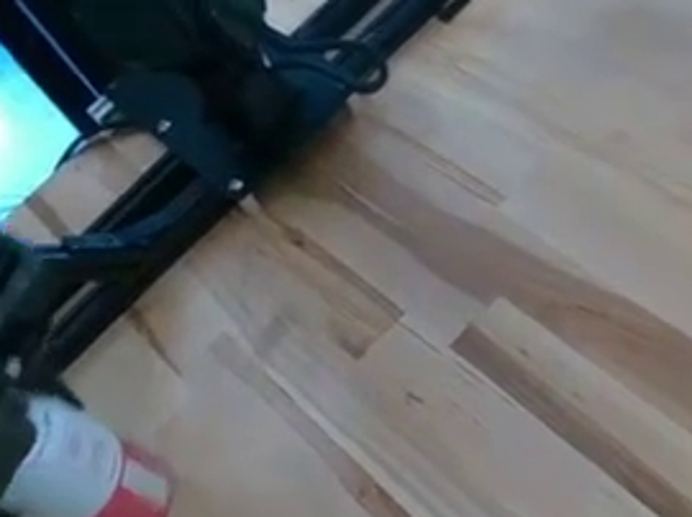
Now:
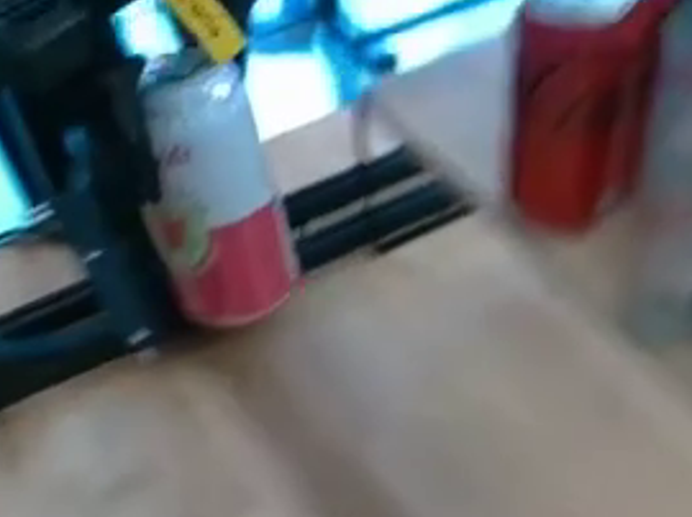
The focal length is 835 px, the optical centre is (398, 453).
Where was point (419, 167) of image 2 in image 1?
out of view
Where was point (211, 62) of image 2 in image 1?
out of view
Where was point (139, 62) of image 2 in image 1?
out of view
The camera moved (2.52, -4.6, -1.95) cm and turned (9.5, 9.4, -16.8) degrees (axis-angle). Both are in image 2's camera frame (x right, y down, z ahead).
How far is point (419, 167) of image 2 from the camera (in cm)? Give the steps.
In image 1: out of view, so can't triangulate
Depth ≈ 72.3 cm
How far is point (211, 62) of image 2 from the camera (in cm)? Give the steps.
In image 1: out of view, so can't triangulate
Depth ≈ 40.0 cm
